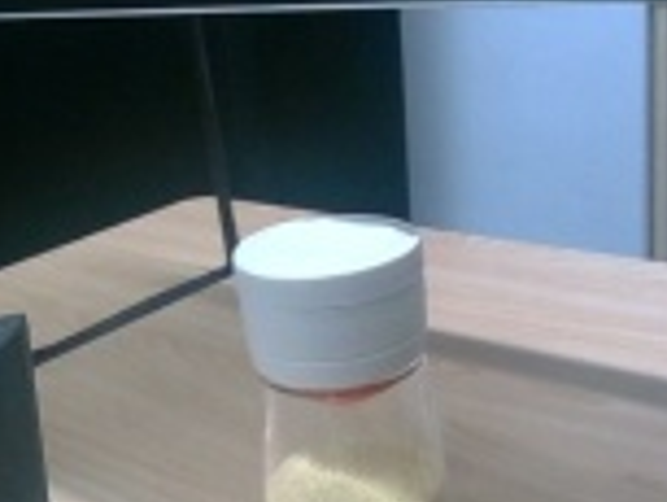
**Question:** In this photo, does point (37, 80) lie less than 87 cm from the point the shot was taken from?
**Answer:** no

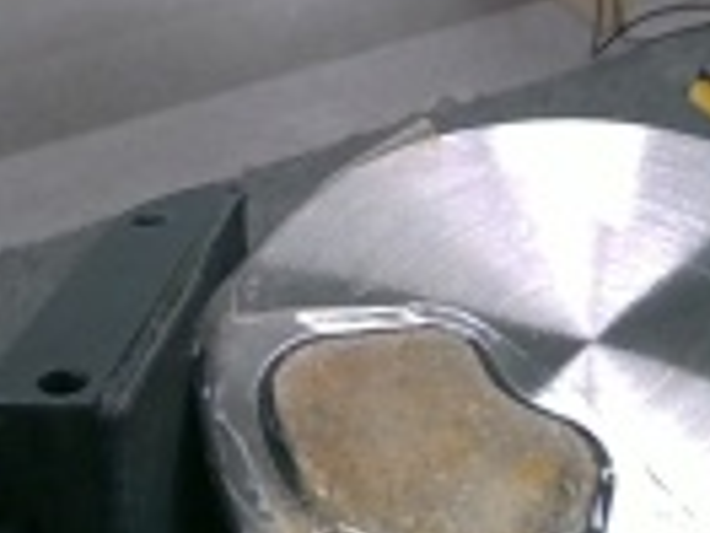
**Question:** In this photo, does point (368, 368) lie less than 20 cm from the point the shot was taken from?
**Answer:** yes

